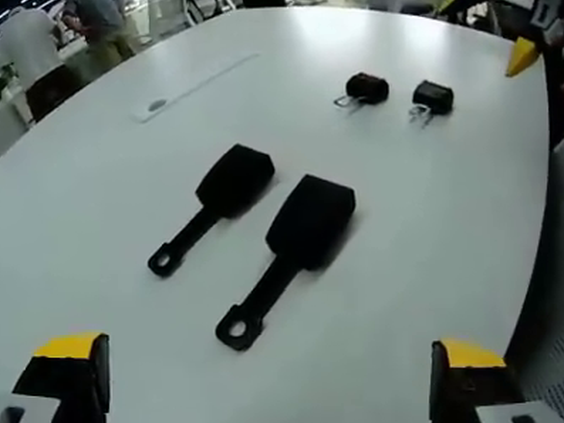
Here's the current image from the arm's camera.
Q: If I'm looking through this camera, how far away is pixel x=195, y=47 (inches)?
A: 28.4 in
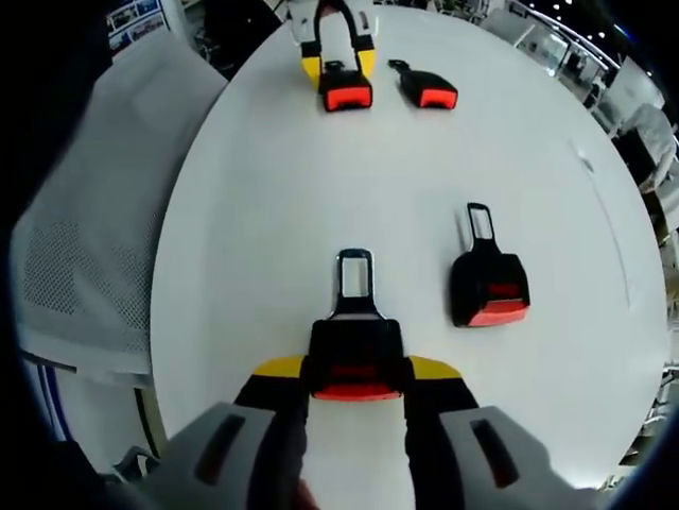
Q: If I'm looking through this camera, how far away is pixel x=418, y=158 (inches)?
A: 6.8 in
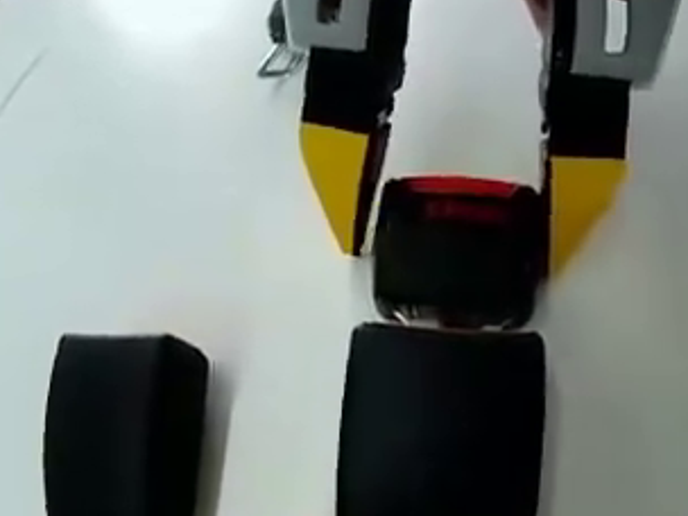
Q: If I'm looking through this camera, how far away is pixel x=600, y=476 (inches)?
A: 4.4 in
